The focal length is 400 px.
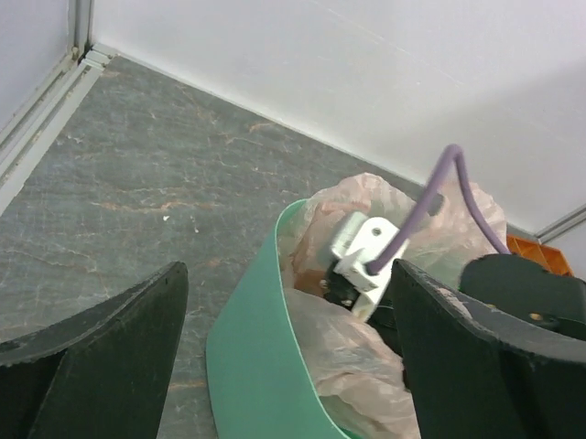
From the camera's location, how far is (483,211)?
1.067 feet

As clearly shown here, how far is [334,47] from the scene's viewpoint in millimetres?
724

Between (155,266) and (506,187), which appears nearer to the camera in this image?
(155,266)

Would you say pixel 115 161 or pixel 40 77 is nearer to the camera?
pixel 115 161

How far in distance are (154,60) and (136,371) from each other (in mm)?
774

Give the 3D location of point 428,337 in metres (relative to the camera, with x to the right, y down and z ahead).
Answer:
(0.037, 0.032, 0.108)

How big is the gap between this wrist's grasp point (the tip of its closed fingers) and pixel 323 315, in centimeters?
13.7

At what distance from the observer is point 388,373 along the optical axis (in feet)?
0.843

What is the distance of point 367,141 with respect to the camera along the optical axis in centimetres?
87.9

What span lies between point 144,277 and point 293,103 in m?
0.479

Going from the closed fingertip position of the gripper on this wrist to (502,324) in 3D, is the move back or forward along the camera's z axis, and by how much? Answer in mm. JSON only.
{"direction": "back", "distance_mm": 62}

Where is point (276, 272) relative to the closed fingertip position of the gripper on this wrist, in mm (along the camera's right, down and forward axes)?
(-11, 20, 148)

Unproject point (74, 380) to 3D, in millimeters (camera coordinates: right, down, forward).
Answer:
(-40, 29, 71)

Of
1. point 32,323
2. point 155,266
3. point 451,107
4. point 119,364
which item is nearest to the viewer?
point 119,364

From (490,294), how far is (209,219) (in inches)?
18.16

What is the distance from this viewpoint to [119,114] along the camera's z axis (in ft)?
2.126

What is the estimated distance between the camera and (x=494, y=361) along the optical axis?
73mm

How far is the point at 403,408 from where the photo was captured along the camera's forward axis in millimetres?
260

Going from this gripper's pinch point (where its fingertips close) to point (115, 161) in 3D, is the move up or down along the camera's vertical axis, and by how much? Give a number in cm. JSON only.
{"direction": "up", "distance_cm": 10.6}

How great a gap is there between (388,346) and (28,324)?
38.7cm

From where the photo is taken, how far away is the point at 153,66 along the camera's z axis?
753 mm

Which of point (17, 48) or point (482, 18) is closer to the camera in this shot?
point (17, 48)

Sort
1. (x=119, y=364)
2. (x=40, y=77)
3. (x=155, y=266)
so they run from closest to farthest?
(x=119, y=364)
(x=155, y=266)
(x=40, y=77)

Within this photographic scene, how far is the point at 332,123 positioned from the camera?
2.783 feet

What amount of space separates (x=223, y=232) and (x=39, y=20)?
41.6 cm

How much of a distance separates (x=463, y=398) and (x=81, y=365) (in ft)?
0.260

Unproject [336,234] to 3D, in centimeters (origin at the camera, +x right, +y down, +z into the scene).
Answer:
(2.8, 1.0, 25.7)
